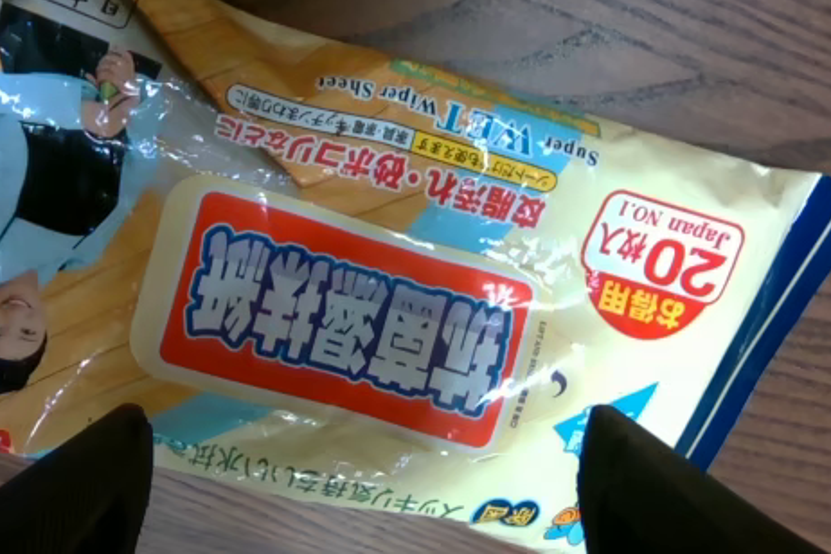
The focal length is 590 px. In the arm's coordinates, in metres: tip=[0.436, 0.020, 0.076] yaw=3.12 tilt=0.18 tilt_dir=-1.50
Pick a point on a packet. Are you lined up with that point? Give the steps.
Packet: pixel (285, 240)
Going straight down, the gripper lands at: (357, 318)
Gap right in the picture ≈ -0.016 m
Gap up in the picture ≈ 0.020 m
Picture right, in the arm's axes = (cos(yaw), sin(yaw)) = (cos(3.12), sin(3.12)) = (-1.000, 0.022)
Picture up, in the arm's axes = (-sin(yaw), cos(yaw)) = (-0.022, -1.000)
Move = gap right × picture right + gap up × picture up = -0.016 × (-1.000, 0.022) + 0.020 × (-0.022, -1.000) = (0.016, -0.020) m
New position = tip + move = (0.436, 0.020) + (0.016, -0.020) = (0.452, 0.000) m
Length of the move = √(0.016² + (-0.020)²) = 0.026 m
Lined up (within 0.02 m)? 0.026 ≥ 0.02, so no
